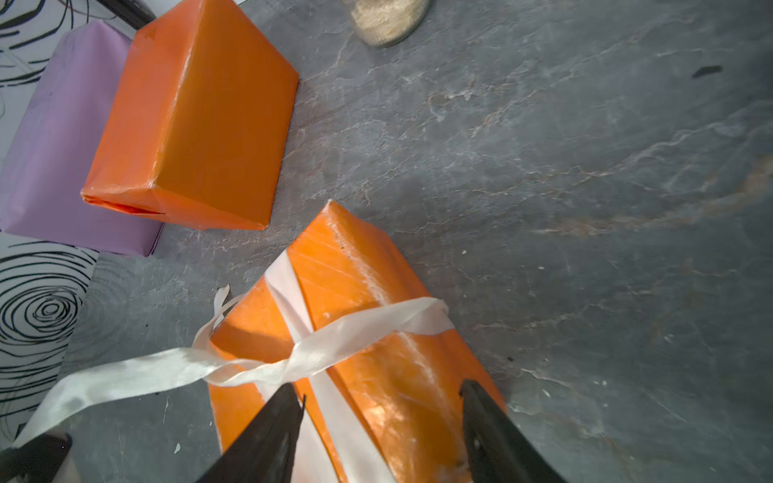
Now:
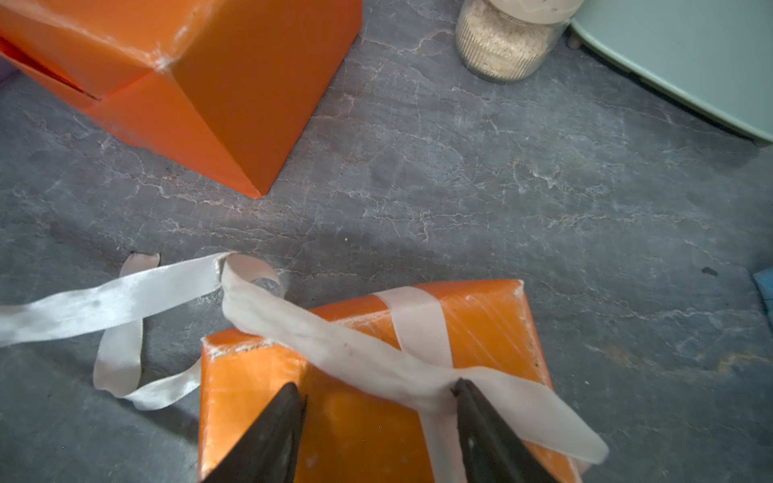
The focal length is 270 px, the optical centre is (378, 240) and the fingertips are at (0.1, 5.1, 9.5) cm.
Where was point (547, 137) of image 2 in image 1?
[457, 54]
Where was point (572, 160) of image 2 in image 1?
[487, 59]
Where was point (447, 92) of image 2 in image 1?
[364, 78]
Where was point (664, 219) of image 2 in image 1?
[618, 49]
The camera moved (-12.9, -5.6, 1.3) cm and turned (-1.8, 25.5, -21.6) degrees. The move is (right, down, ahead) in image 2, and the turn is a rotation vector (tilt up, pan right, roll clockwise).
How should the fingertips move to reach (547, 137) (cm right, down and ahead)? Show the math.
Same point in image 1: (457, 54)
Lens distortion: small
With the camera's turn undone = (457, 54) rotated by (1.8, -25.5, 21.6) degrees = (398, 75)
Parallax in x = 398 - 547 = -149 px
Pixels from centre = 398 - 378 = 20 px
Depth = (focal length * move right - pixels from centre * move ahead) / parallax = (270 * (-12.9) - 20 * 1.3) / (-149) = (-3483 - 26) / (-149) = -3509 / (-149) = 23.6 cm
Right of the camera ~ 14.8 cm
Down from the camera ~ -8.4 cm
Offset = (right, down, depth) - fingertips = (14.8, -8.4, 23.6) - (0.1, 5.1, 9.5) = (14.7, -13.5, 14.1) cm
Would closing now pinch that exact spot? no
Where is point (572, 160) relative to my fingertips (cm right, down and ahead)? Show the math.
Same point in image 1: (487, 59)
Lens distortion: small
With the camera's turn undone = (487, 59) rotated by (1.8, -25.5, 21.6) degrees = (418, 96)
Parallax in x = 418 - 572 = -154 px
Pixels from centre = 418 - 378 = 40 px
Depth = (focal length * move right - pixels from centre * move ahead) / parallax = (270 * (-12.9) - 40 * 1.3) / (-154) = (-3483 - 52) / (-154) = -3535 / (-154) = 23.0 cm
Right of the camera ~ 16.6 cm
Down from the camera ~ -6.3 cm
Offset = (right, down, depth) - fingertips = (16.6, -6.3, 23.0) - (0.1, 5.1, 9.5) = (16.5, -11.4, 13.5) cm
Would closing now pinch that exact spot? no
